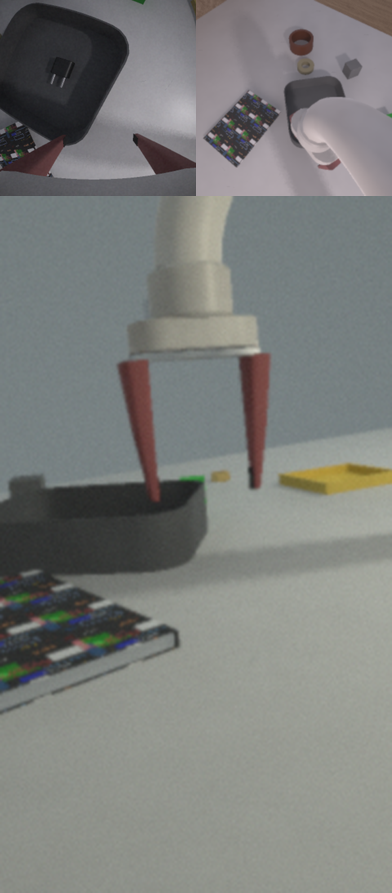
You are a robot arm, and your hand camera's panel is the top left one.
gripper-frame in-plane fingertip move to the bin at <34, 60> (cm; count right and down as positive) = [-12, -13]
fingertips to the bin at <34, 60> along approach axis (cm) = 5
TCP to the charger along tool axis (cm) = 3
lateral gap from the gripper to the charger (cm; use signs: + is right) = -6
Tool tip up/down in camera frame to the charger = up
